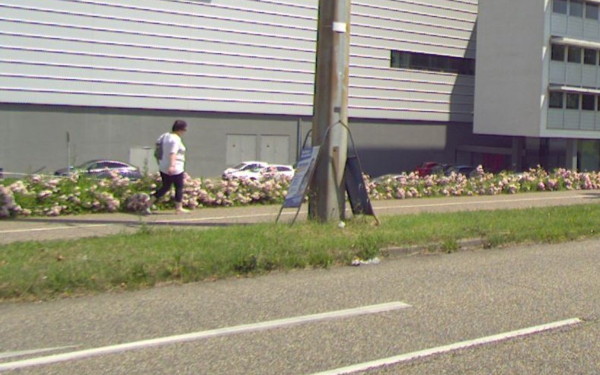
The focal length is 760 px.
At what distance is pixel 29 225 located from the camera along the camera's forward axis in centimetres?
1134

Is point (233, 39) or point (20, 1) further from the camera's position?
point (233, 39)

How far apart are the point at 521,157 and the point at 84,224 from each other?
67.8 meters

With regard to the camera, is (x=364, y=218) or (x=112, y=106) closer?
(x=364, y=218)

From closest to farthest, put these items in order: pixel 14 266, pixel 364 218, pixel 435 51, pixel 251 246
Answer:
1. pixel 14 266
2. pixel 251 246
3. pixel 364 218
4. pixel 435 51

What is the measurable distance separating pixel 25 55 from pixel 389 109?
28508 millimetres

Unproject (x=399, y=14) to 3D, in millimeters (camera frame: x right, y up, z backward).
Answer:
(8767, 14731, -65790)

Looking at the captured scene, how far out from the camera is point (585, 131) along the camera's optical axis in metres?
54.4

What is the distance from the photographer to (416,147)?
68055 millimetres

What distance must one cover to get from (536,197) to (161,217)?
7720 mm

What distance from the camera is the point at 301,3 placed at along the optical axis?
201 feet

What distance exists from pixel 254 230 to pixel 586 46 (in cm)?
5007

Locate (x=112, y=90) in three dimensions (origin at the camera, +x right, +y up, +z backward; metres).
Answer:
(-12.60, 6.55, -55.56)

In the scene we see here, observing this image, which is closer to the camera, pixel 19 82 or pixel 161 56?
pixel 19 82

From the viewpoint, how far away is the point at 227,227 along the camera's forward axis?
397 inches

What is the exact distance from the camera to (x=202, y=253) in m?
8.47

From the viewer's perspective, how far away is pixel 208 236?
369 inches

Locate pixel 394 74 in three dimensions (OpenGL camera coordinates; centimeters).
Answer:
(833, 961, -6603)

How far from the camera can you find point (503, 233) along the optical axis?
10.1 meters

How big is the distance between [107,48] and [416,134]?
27.2 m

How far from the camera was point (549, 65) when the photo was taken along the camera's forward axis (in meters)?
52.1

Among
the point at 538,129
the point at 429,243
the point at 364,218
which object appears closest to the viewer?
the point at 429,243

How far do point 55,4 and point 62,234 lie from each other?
46.7 meters
